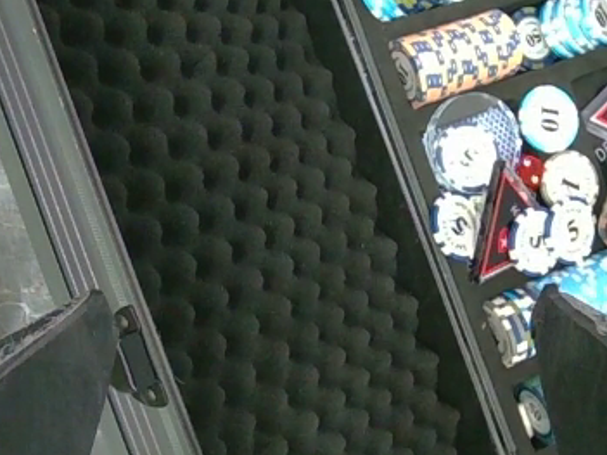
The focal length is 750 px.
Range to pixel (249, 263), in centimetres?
32.0
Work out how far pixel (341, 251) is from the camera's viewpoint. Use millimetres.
376
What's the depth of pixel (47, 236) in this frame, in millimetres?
249
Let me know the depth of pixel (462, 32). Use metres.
0.408
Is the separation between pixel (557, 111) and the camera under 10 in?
nope
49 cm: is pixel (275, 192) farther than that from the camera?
nope
